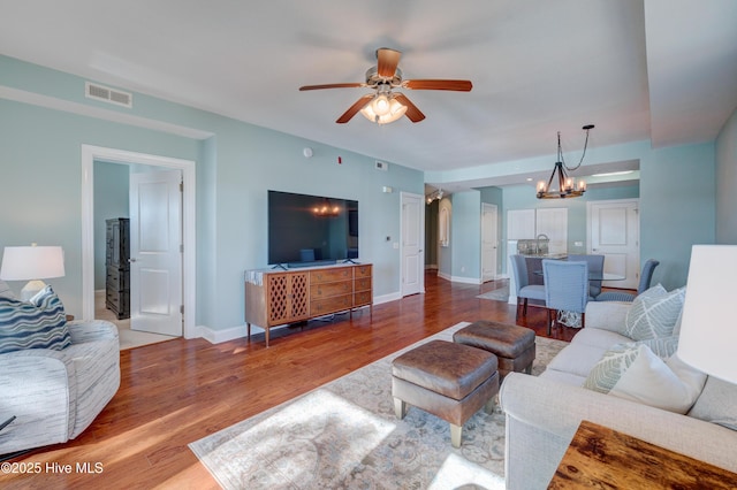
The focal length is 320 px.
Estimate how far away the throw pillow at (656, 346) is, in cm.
178.0
